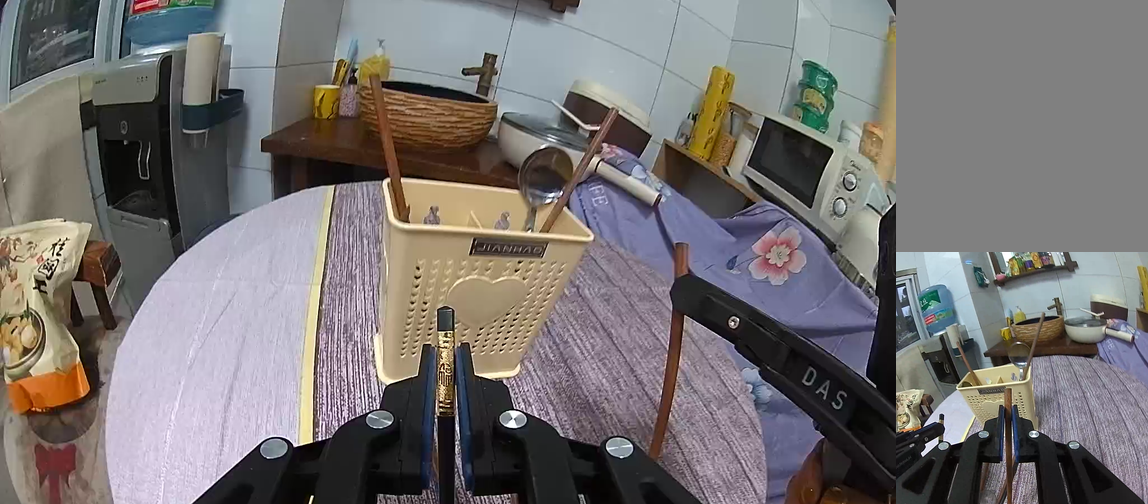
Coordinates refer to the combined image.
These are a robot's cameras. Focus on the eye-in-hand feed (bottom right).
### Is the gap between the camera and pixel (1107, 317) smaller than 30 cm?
no

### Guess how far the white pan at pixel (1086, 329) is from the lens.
60.9 cm

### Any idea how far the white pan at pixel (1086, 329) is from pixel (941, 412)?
78.5 cm

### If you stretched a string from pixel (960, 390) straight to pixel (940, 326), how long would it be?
87.8 cm

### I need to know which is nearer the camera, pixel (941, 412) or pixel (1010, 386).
pixel (1010, 386)

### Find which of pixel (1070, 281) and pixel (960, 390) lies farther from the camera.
pixel (1070, 281)

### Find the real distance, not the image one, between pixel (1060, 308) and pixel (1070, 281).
27.5 cm

